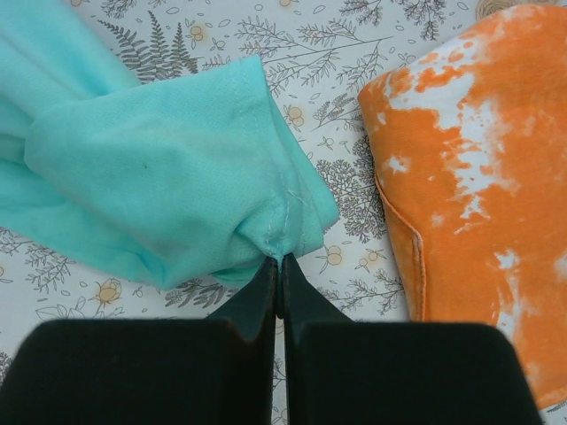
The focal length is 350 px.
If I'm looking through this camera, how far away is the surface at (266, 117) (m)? 0.167 m
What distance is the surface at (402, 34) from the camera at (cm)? 28.6 cm
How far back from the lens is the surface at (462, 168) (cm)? 22.1 cm
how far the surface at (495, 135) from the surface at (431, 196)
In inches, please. 2.2 in
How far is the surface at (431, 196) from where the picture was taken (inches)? 9.0 in
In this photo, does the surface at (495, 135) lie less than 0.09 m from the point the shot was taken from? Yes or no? No
